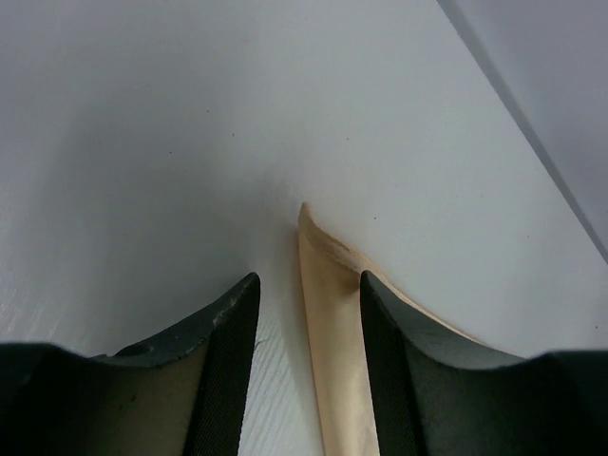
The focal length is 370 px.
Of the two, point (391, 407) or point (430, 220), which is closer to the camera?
point (391, 407)

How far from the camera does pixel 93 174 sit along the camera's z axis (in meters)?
0.114

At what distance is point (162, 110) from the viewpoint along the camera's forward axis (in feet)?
0.410

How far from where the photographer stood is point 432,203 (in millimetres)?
224

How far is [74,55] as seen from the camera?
4.26 inches

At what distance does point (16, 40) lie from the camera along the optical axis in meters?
0.100

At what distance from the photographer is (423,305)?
0.230 metres

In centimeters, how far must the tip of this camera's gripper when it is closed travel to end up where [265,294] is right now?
2.1

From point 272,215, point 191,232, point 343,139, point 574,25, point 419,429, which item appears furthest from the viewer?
point 574,25

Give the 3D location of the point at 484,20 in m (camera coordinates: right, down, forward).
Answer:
(0.110, -0.131, 0.231)

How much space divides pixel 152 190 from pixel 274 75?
0.067 m

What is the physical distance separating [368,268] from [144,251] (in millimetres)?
107

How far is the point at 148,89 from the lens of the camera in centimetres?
12.1

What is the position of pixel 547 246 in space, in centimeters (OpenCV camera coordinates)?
(22.3, 1.6, 34.5)

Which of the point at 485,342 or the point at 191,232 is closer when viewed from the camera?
the point at 191,232

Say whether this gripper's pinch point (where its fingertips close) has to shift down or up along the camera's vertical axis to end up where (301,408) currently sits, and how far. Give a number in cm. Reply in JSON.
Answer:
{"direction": "down", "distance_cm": 6.6}

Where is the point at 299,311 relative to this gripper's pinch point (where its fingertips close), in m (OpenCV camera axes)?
(-0.003, 0.018, 0.018)

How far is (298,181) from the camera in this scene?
0.162 meters

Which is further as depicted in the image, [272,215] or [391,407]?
[272,215]

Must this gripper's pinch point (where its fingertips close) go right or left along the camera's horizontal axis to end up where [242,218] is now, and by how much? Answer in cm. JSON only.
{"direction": "left", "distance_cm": 2.5}

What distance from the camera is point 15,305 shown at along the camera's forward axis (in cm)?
10.5

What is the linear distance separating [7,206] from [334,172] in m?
0.122

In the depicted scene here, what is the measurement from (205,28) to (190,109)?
2.9 centimetres

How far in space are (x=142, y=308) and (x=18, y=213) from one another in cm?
4.7

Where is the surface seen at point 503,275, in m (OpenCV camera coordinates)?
(0.155, 0.036, 0.294)

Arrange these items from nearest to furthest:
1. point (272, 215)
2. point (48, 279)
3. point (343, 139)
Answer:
1. point (48, 279)
2. point (272, 215)
3. point (343, 139)

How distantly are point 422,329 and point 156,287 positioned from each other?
0.090 m
